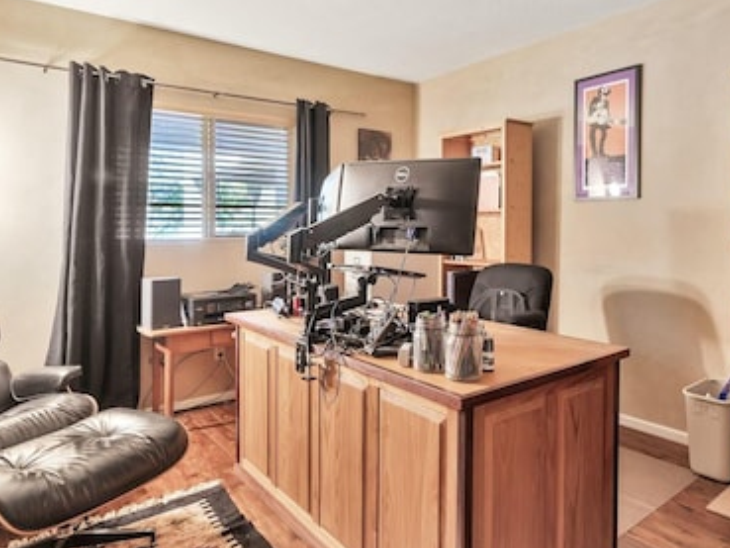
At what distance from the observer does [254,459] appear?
264cm

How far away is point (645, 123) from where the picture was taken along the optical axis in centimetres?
275

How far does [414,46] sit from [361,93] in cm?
85

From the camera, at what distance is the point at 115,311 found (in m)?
3.61

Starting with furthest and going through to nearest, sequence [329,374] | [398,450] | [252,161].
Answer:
[252,161], [329,374], [398,450]

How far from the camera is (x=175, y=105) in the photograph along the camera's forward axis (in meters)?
3.78

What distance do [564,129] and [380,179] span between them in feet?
6.55

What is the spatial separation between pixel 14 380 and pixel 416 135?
3.32 m

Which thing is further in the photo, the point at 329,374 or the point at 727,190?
the point at 727,190

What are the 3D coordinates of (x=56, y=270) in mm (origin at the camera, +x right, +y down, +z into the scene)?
(-1783, -47, 3586)

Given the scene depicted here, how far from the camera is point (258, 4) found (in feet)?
10.3

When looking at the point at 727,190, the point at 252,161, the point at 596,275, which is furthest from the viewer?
the point at 252,161

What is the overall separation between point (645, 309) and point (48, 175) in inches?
143

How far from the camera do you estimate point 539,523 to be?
1524 millimetres

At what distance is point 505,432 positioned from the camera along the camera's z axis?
1421mm

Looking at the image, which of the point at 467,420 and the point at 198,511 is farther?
the point at 198,511

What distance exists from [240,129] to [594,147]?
2556 mm

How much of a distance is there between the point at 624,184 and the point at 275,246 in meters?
2.04

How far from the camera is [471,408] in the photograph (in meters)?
1.34

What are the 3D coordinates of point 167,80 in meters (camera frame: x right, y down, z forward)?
(-1.27, -1.31, 3.73)

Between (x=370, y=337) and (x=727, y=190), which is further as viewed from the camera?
(x=727, y=190)

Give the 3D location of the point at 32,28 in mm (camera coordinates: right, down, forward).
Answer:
(-1863, -1437, 3370)

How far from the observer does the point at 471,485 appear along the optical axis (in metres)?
1.36
